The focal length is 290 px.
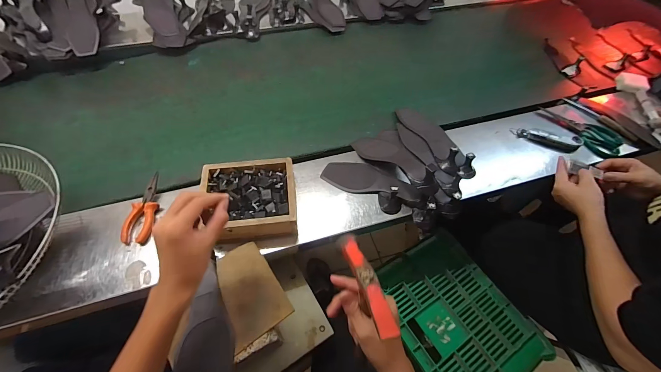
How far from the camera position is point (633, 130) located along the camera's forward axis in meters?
0.755

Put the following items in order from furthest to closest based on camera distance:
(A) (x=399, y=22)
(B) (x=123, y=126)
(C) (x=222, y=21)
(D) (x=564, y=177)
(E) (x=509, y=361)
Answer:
(A) (x=399, y=22), (C) (x=222, y=21), (B) (x=123, y=126), (E) (x=509, y=361), (D) (x=564, y=177)

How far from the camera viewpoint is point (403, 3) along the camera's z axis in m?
1.031

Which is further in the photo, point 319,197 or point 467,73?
point 467,73

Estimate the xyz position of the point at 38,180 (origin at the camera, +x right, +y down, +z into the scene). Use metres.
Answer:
(-0.603, -0.012, 0.588)

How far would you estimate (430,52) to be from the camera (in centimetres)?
104.6

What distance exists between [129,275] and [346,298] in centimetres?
41.0

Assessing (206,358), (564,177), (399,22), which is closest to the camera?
(206,358)

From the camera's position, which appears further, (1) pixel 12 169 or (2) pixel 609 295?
(1) pixel 12 169

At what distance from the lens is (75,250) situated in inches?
21.46

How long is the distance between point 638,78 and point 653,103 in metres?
0.102

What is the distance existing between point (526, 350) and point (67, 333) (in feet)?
4.725

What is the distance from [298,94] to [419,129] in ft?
1.136

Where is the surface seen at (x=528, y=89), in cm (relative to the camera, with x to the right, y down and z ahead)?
(63.6, -31.1, 91.7)

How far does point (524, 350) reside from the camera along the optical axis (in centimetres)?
67.7

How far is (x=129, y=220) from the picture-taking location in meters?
0.556

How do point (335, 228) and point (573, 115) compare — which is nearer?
point (335, 228)

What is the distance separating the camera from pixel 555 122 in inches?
30.59

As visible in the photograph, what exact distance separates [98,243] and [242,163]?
31.1 cm

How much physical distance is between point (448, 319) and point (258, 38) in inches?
39.61

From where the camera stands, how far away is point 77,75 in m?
0.834

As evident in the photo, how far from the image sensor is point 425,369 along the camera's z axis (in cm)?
64.4

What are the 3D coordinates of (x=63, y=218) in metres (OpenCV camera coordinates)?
(-0.549, 0.067, 0.586)
